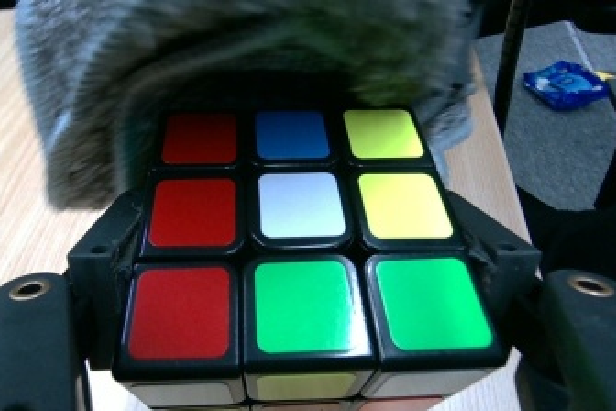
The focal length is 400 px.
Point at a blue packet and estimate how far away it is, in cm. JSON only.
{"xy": [567, 87], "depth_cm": 116.2}
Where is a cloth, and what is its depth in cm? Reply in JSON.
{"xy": [351, 50], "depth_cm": 9.9}
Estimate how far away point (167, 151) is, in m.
0.092
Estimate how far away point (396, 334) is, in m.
0.067
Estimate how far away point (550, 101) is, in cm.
115.1
